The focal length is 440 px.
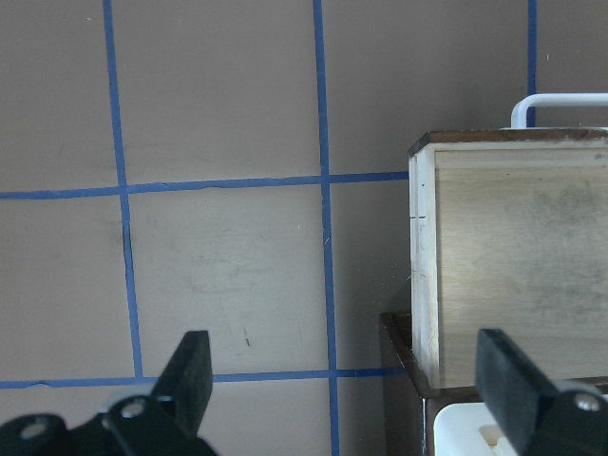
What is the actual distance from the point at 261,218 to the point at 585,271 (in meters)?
0.337

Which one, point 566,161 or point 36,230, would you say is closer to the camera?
point 566,161

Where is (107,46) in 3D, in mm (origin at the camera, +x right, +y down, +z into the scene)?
(-235, -209, 512)

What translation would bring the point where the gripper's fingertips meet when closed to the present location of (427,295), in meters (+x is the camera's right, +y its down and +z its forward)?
(0.085, 0.019, 0.212)

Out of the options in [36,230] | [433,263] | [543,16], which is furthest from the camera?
[36,230]

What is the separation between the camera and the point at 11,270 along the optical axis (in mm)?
539

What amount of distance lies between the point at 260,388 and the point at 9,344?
31.7 centimetres

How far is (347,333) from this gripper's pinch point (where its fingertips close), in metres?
0.393

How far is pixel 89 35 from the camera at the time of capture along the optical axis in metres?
0.511

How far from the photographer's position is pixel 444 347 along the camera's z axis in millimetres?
407

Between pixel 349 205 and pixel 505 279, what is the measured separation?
19.4 centimetres

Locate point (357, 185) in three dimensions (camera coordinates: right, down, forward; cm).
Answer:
(5.4, -4.9, 52.3)

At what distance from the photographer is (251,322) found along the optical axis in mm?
540

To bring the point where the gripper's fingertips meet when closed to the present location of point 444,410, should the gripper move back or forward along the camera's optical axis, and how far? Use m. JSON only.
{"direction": "forward", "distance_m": 0.160}

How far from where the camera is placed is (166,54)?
20.15 inches

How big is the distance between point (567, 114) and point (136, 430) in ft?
1.847

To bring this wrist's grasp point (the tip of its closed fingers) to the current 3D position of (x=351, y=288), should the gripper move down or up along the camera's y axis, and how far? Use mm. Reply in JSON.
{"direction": "down", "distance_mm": 35}

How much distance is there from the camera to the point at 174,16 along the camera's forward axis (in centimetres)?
50.7

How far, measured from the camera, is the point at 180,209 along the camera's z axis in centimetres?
52.9

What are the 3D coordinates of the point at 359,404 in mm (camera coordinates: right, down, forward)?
(59, 219, 548)

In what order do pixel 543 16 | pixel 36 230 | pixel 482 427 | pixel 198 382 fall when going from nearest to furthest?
pixel 198 382, pixel 482 427, pixel 543 16, pixel 36 230

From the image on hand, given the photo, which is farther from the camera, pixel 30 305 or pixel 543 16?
pixel 30 305

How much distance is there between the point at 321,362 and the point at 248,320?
0.103m

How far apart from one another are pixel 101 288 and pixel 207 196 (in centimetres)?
17.4

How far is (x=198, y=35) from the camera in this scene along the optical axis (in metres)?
0.509

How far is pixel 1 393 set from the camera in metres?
0.555

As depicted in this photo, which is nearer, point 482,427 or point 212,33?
point 482,427
